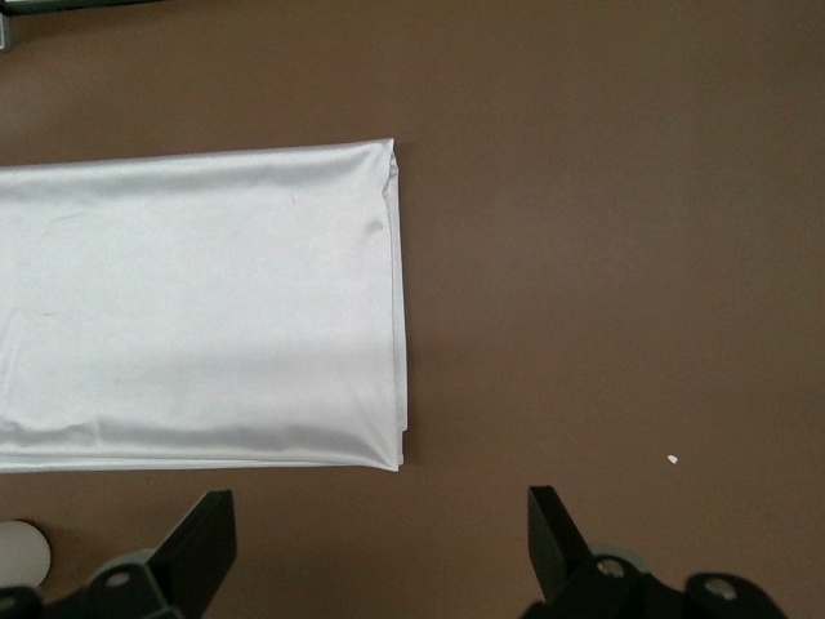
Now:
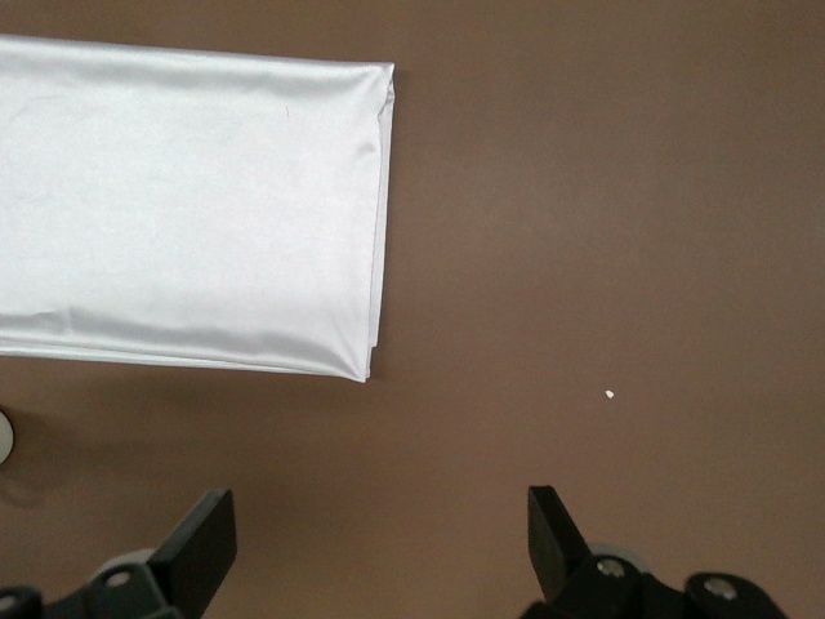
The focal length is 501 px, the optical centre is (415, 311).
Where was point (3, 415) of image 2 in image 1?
[39, 532]
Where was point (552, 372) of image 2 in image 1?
[603, 440]
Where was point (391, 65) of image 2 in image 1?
[390, 140]
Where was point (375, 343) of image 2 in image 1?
[406, 426]
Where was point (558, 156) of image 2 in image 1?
[578, 208]
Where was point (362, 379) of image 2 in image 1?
[395, 468]
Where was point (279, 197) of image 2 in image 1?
[292, 286]
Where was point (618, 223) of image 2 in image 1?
[654, 270]
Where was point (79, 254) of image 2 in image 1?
[104, 364]
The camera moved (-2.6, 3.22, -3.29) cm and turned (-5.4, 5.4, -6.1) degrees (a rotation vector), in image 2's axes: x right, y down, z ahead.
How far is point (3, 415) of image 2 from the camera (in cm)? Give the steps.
Same point in image 1: (39, 532)
Lens distortion: small
With the camera's turn undone = (39, 532) rotated by (5.4, -5.4, 6.1) degrees = (-46, 448)
Parallax in x = -46 − 3 = -49 px
Pixels from centre = -46 − 415 = -461 px
Depth = (focal length × move right − pixels from centre × move ahead) ÷ parallax = (501 × (-2.6) − (-461) × (-3.29)) ÷ (-49) = (-1302.6 − 1516.69) ÷ (-49) = -2819.29 ÷ (-49) = 57.5 cm
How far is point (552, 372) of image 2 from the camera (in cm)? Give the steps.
Same point in image 1: (603, 440)
Lens distortion: small
With the camera's turn undone = (603, 440) rotated by (5.4, -5.4, 6.1) degrees = (536, 404)
Parallax in y = 404 − 372 = 32 px
Pixels from centre = 404 − 311 = 93 px
Depth = (focal length × move down − pixels from centre × move ahead) ÷ parallax = (501 × 3.22 − 93 × (-3.29)) ÷ 32 = (1613.22 − (-305.97)) ÷ 32 = 1919.19 ÷ 32 = 60.0 cm
